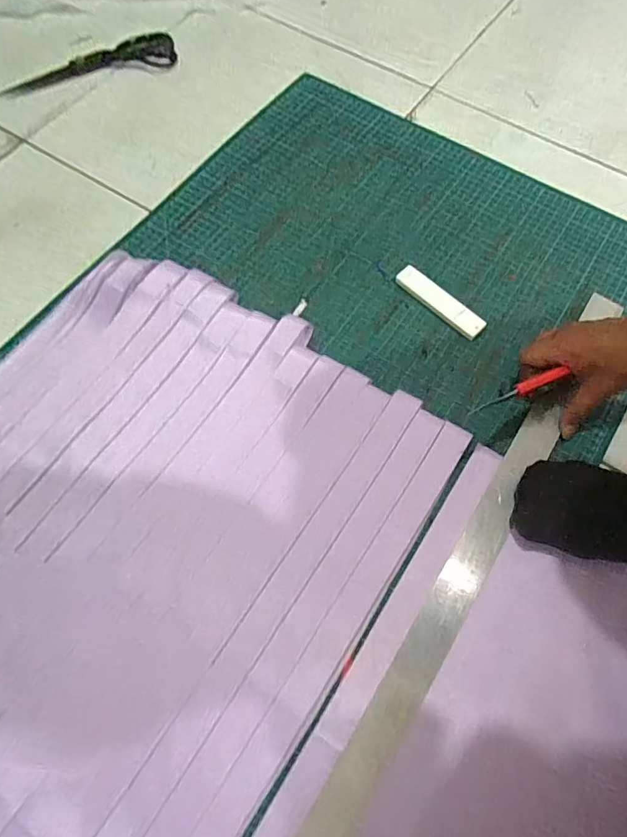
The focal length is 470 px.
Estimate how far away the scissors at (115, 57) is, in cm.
66.9
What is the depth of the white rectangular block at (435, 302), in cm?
54.6
